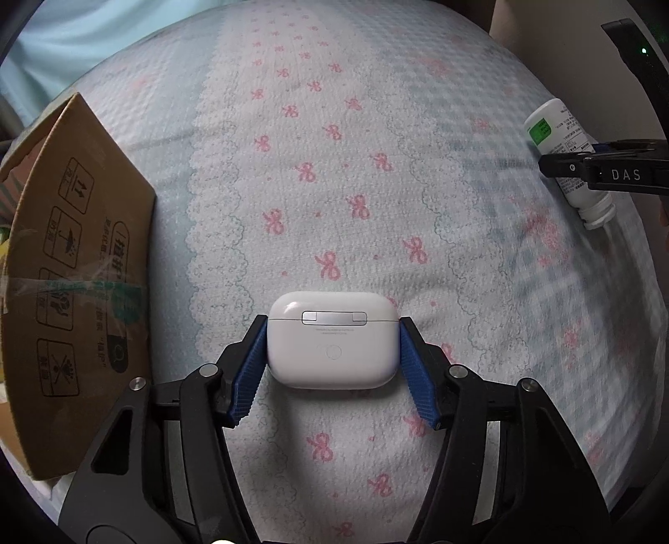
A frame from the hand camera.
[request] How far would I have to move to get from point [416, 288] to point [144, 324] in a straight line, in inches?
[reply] 6.1 inches
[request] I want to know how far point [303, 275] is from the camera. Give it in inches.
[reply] 5.1 inches
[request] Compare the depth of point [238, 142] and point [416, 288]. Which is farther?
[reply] point [238, 142]
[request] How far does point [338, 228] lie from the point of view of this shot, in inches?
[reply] 5.5 inches
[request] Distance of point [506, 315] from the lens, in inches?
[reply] 4.8 inches
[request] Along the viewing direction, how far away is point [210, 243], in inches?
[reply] 5.3 inches
